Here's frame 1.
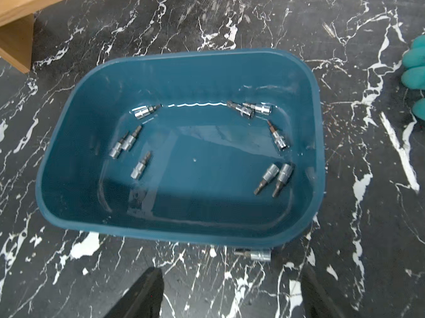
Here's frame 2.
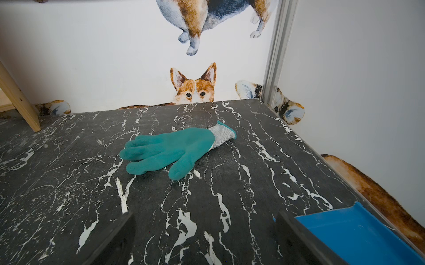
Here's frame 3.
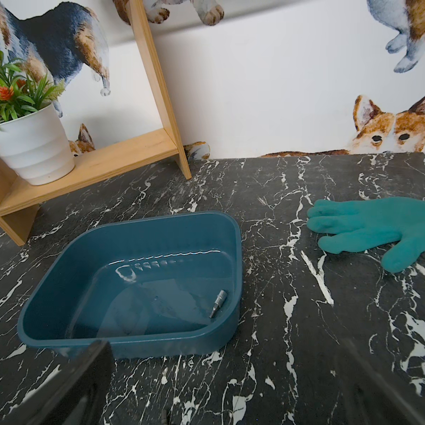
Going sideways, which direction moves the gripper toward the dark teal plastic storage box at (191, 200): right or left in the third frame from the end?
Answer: left
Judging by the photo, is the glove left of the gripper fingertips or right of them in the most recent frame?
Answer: right
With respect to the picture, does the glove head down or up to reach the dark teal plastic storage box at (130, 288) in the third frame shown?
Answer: down
